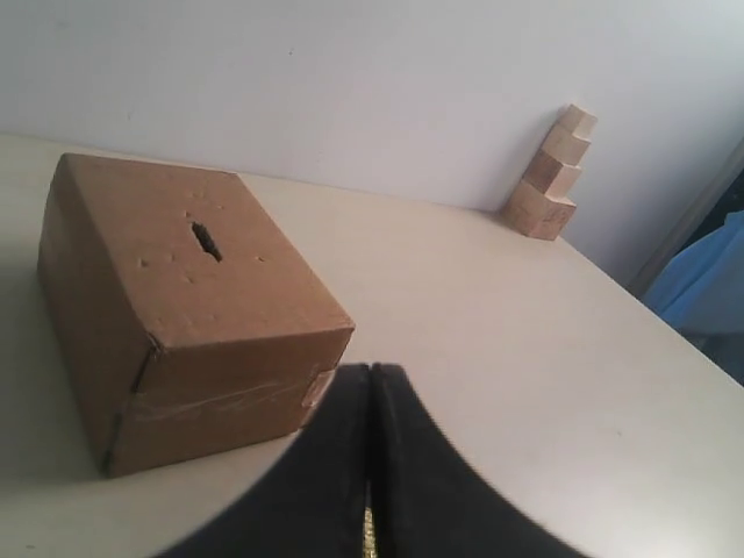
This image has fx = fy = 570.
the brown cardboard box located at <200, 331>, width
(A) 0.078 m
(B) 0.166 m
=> (B)
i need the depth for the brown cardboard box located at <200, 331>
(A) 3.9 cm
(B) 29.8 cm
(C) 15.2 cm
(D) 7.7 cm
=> (B)
